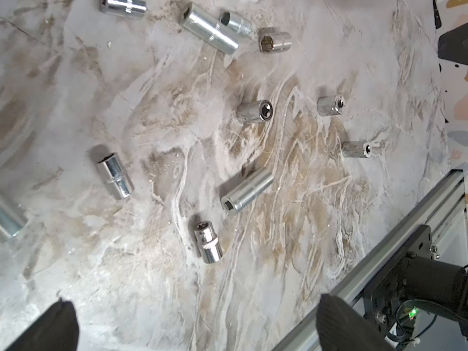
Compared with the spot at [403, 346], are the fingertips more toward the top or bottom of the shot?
The fingertips are nearer the top of the shot than the spot at [403, 346].
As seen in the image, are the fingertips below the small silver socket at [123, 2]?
Yes.
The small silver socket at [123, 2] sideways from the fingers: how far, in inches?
1.8 inches to the left to line up with the small silver socket at [123, 2].
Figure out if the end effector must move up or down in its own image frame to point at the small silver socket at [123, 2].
The gripper should go up.
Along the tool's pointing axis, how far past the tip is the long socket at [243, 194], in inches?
Approximately 5.2 inches.
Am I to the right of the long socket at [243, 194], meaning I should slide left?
No
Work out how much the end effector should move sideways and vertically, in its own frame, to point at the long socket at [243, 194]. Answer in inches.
To center the long socket at [243, 194] on the tool axis, the gripper moves 1.4 inches to the right and 2.1 inches down.
